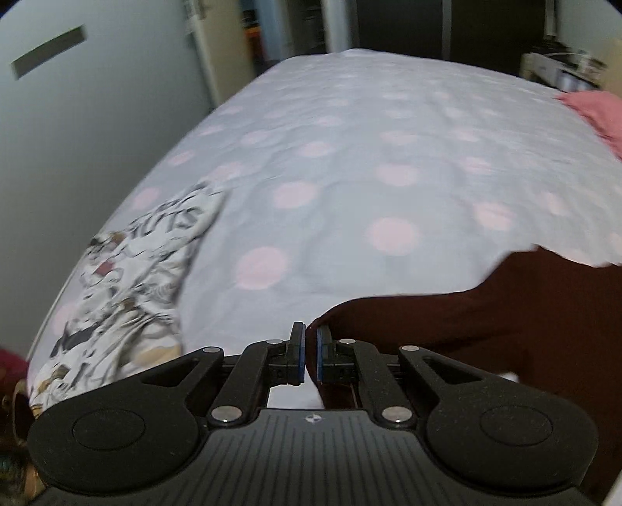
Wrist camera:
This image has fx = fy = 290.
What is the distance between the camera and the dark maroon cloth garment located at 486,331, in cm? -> It's roughly 27.8 cm from the lens.
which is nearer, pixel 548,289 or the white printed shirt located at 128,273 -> Pixel 548,289 sits closer.
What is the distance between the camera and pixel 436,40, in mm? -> The depth is 1644 mm.
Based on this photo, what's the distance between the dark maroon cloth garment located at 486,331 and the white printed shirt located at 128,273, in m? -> ~0.469 m
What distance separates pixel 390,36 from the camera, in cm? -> 175.1 cm or so.
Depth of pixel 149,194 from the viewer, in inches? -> 21.4 in from the camera.
